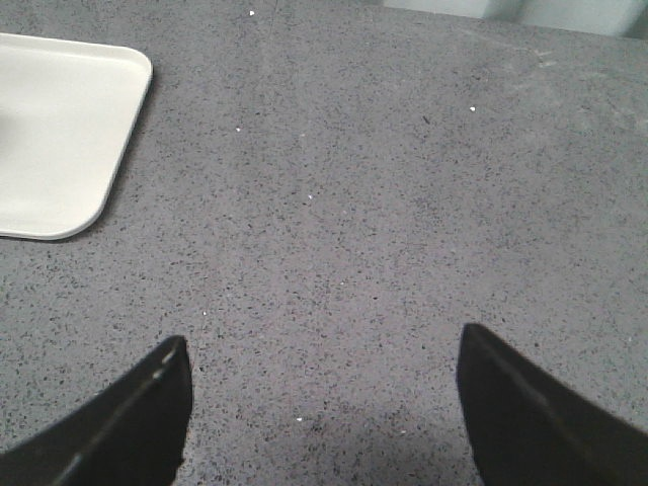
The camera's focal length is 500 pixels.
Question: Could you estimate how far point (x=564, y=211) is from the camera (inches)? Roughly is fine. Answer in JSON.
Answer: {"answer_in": 17}

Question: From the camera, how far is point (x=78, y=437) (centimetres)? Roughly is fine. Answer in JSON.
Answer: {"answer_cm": 7}

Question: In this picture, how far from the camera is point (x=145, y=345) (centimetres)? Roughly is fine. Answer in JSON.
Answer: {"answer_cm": 33}

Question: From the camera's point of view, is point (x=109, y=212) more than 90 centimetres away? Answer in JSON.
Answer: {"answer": false}

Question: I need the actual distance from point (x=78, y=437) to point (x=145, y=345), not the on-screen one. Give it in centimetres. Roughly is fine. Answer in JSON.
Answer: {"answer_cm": 27}

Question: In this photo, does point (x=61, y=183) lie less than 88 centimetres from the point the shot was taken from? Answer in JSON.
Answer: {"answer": true}

